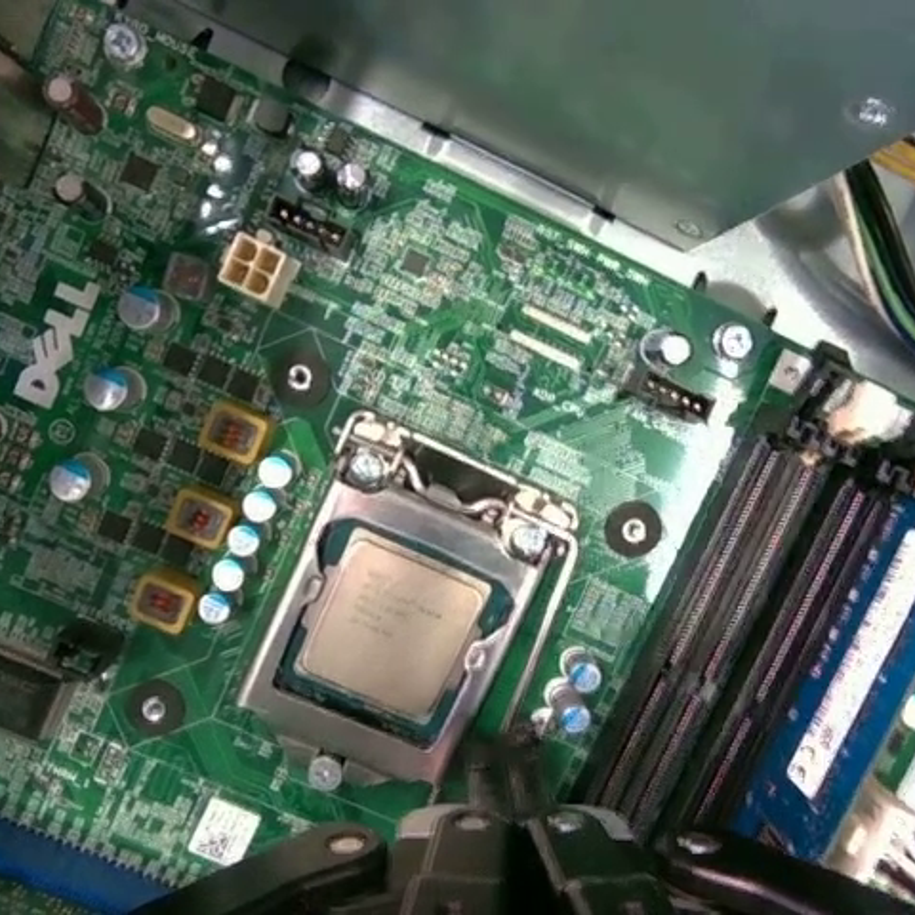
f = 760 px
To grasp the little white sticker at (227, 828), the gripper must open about 12 mm.
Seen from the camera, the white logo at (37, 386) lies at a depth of 150 mm.
